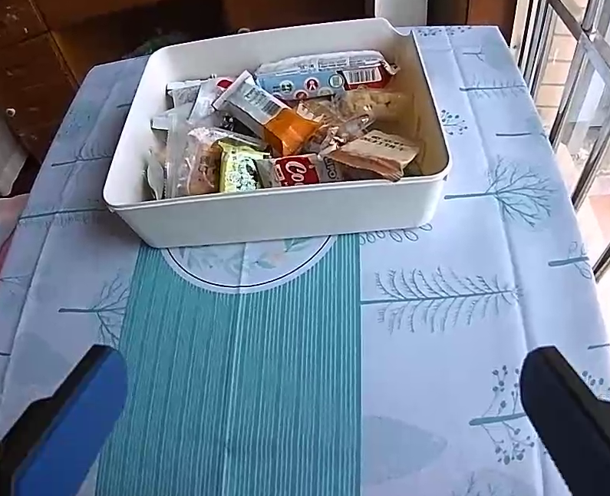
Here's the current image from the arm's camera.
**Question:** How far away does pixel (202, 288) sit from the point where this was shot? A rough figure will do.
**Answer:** 44 cm

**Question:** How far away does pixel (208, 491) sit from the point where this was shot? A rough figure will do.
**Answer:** 34 cm

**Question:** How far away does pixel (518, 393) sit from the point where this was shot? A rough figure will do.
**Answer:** 35 cm

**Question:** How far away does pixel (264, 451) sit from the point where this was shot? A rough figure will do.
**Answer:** 36 cm

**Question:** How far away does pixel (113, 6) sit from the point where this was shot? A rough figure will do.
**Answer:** 99 cm

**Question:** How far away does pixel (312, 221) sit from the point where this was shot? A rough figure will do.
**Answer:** 43 cm

